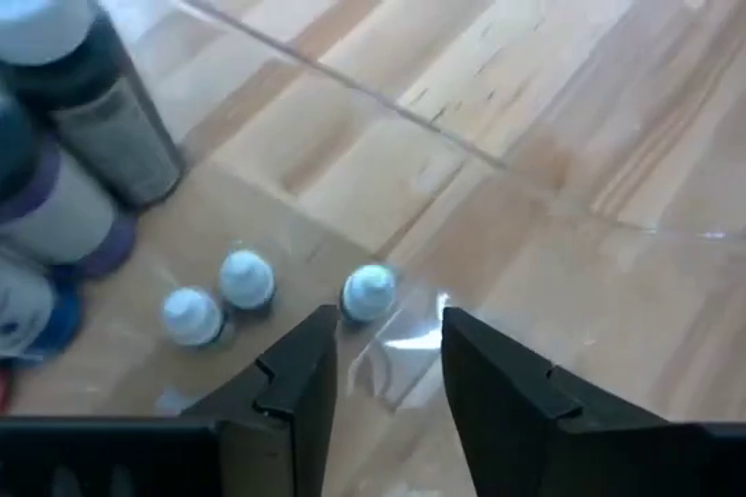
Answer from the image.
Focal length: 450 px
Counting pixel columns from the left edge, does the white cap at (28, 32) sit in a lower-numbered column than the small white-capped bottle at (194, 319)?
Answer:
yes
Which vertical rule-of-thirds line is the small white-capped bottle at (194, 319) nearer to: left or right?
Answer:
left
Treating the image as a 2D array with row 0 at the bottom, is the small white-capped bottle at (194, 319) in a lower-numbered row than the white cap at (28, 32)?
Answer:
yes
